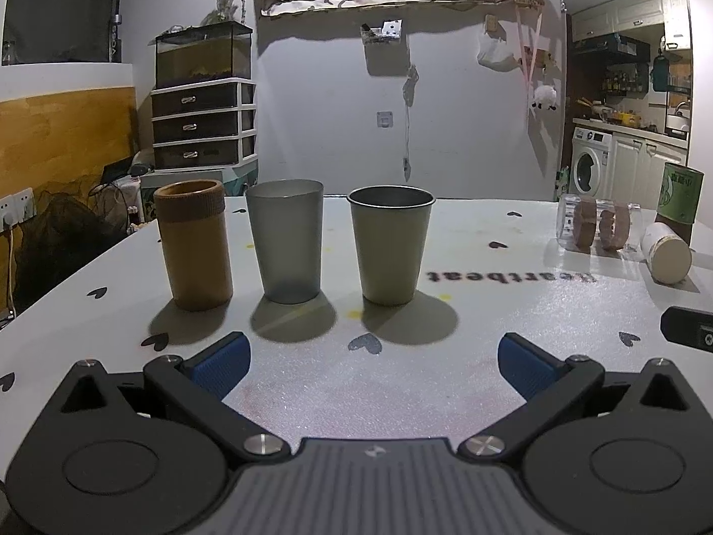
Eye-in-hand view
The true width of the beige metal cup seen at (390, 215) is 0.07 m.
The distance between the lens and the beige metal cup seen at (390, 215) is 0.32 m.
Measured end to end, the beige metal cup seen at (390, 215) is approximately 0.12 m.
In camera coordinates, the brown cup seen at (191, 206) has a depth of 0.31 m.
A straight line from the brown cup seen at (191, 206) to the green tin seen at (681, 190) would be 0.64 m long.
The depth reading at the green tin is 0.42 m.
